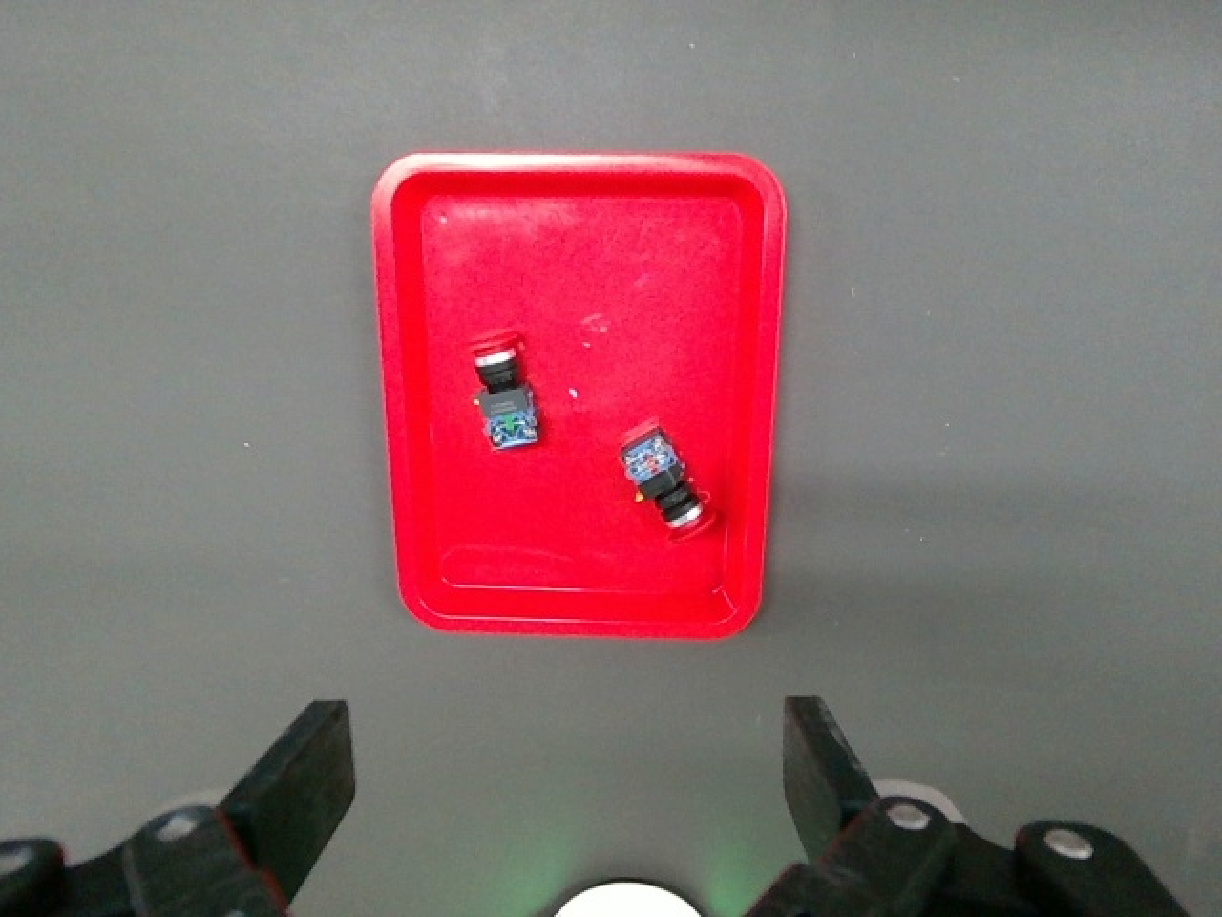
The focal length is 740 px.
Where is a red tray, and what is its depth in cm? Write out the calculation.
Pixel: (631, 266)
Opposite edges: (578, 155), (578, 633)
Size in the image = 633 - 155 = 478 px
True size ≈ 32.6 cm
Depth = focal length · true size / size in the image = 740 · 32.6 / 478 = 50.5 cm
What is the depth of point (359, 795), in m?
0.622
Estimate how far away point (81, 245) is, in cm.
51.2
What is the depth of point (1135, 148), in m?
0.467
